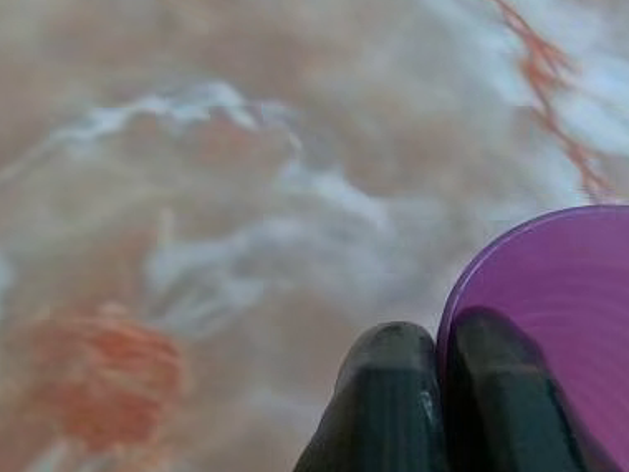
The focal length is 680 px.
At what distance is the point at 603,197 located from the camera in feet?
0.73

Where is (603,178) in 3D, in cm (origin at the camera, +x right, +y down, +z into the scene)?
(10.1, -2.0, 22.7)

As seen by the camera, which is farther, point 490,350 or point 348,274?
point 348,274

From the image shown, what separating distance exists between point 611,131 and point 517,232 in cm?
15.4

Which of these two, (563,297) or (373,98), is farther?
(373,98)

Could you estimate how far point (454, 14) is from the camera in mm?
275

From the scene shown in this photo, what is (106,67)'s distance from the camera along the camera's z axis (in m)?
0.25

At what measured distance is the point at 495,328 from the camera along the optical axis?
3.23 inches

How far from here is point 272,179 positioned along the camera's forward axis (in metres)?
0.22

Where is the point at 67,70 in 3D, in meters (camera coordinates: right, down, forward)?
(-0.085, -0.057, 0.248)

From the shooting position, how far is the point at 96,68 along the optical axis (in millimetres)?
249

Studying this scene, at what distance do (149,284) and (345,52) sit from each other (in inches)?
4.67

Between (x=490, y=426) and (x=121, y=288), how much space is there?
15.2cm

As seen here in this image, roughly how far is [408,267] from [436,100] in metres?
0.07

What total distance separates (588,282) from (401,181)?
114 millimetres

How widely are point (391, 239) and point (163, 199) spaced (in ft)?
0.24

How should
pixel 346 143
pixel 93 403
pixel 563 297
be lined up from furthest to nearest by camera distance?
pixel 346 143
pixel 93 403
pixel 563 297

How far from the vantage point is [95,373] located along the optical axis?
0.18 m

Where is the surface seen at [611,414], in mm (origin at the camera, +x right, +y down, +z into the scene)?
(55, 33, 117)

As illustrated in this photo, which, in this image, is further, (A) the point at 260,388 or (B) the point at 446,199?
(B) the point at 446,199

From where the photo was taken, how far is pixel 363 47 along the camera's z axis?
26.1 cm

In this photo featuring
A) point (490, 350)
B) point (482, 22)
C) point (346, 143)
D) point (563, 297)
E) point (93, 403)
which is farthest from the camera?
point (482, 22)

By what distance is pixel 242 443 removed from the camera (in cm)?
17.0
